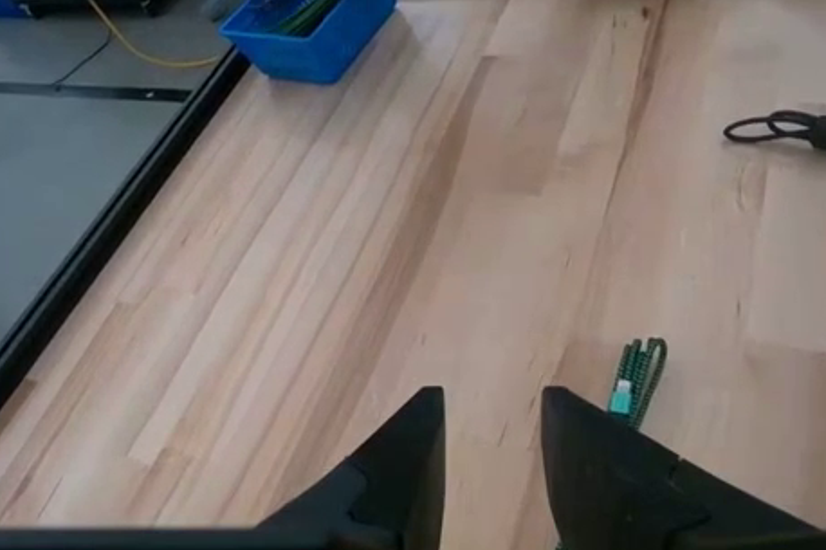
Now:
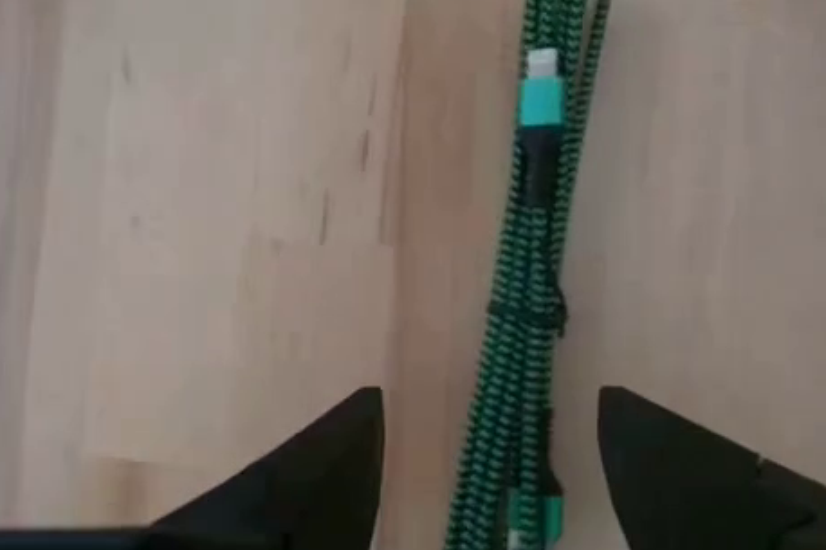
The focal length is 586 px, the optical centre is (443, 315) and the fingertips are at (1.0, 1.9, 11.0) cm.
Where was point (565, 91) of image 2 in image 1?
[632, 401]
